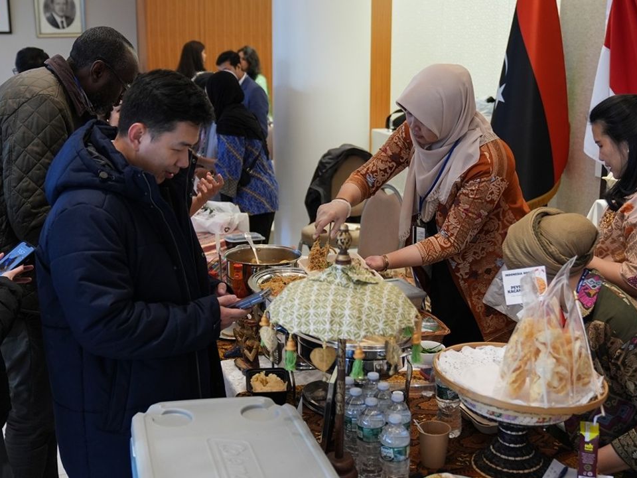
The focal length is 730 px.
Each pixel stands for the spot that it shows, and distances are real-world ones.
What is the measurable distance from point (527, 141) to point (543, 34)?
0.54 metres

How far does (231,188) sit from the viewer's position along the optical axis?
15.5ft

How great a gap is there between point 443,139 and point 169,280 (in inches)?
44.6

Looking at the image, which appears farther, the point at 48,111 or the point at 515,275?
the point at 48,111

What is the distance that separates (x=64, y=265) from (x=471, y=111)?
1.44 meters

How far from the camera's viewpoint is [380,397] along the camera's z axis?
1519mm

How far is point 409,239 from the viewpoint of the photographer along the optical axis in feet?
8.64

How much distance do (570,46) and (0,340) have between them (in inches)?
125

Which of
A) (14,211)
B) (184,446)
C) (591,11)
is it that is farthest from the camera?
(591,11)

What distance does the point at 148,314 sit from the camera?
1.54m

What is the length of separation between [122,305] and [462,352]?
29.3 inches

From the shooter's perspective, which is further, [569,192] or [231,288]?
[569,192]

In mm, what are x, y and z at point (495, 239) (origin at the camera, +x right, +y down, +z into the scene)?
(564, 1, 2355)

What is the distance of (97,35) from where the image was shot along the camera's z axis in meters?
2.27

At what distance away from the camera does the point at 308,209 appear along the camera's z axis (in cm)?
491

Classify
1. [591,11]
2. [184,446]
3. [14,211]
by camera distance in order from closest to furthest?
1. [184,446]
2. [14,211]
3. [591,11]

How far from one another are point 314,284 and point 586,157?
9.40 ft

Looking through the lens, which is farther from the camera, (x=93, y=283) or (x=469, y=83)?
(x=469, y=83)

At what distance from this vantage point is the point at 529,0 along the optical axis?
373cm

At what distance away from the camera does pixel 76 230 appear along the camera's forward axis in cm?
149

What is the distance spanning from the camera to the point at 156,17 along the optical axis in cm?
914

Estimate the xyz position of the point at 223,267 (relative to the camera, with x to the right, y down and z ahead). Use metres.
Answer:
(-0.33, 0.10, 2.53)

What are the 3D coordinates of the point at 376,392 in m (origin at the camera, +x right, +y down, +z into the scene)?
(0.12, 0.32, 1.54)
